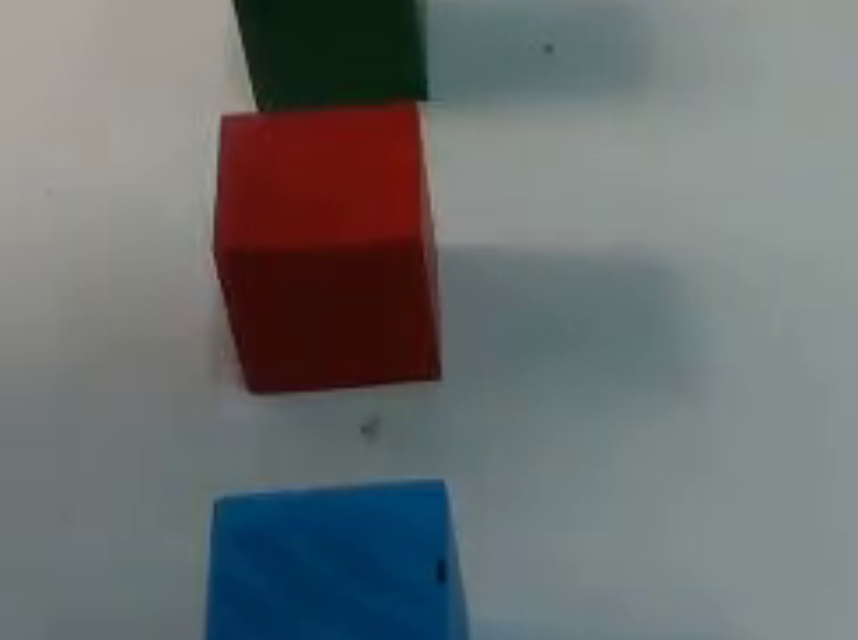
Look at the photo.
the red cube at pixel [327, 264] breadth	5.0 cm
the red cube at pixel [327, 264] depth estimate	49.5 cm
